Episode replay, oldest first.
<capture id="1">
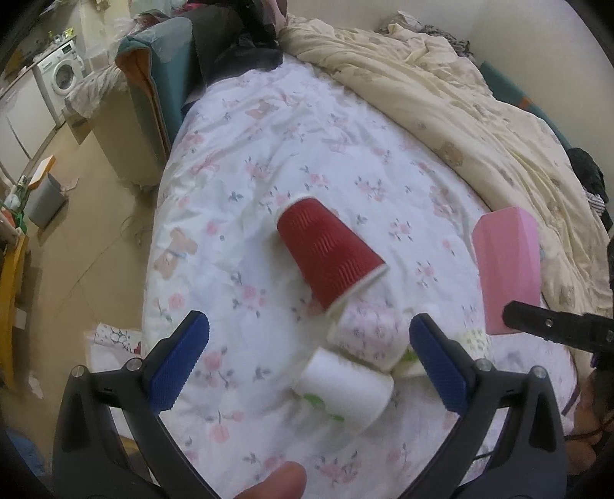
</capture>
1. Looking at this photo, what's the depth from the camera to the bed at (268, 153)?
36.2 centimetres
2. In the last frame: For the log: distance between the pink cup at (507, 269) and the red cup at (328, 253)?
16.2 centimetres
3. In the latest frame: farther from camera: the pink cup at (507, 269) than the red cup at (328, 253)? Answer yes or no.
no
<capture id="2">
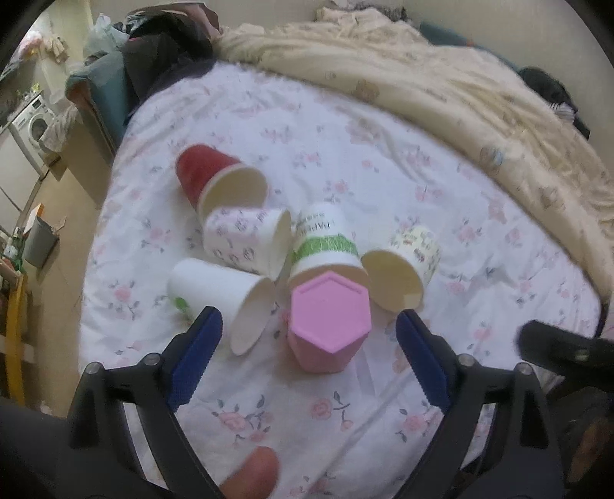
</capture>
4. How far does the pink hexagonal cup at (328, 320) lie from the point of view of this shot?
13.4 centimetres
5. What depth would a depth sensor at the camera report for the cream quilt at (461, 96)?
40.1 centimetres
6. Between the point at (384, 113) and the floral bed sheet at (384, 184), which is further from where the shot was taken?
the point at (384, 113)
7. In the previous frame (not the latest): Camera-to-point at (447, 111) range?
41.4 centimetres
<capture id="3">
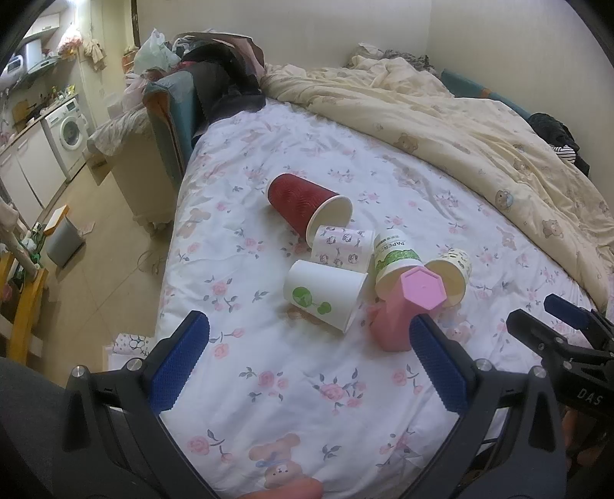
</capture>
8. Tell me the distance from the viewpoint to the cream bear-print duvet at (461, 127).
63.3 centimetres
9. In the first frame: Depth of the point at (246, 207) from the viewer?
30.7 centimetres
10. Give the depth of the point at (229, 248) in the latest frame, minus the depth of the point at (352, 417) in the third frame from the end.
15.9 centimetres
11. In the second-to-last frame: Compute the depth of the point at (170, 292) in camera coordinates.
18.1 centimetres
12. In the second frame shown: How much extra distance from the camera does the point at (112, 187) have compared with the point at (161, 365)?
21.9 centimetres
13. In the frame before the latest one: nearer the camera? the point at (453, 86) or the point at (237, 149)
the point at (237, 149)
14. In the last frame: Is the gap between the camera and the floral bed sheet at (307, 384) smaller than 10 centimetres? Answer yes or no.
no
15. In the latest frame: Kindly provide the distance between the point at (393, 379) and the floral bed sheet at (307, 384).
9.7 centimetres
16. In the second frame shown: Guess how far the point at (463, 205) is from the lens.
29.8 centimetres
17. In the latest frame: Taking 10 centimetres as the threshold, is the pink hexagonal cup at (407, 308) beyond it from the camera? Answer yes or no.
yes
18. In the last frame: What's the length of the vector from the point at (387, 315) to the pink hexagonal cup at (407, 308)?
3.9 centimetres
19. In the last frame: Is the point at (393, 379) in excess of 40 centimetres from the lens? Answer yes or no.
no
